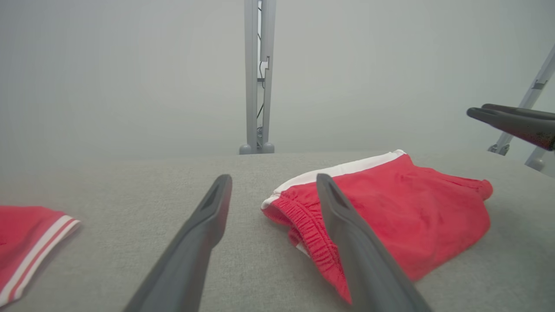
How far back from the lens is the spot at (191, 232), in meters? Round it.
Roughly 0.07 meters.
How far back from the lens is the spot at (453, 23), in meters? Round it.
Roughly 0.59 meters.
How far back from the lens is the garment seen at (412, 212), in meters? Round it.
Roughly 0.22 meters.
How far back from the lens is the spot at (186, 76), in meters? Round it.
Roughly 0.56 meters.
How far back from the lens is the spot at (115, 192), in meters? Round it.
Roughly 0.28 meters.
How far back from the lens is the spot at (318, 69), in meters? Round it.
Roughly 0.61 meters.
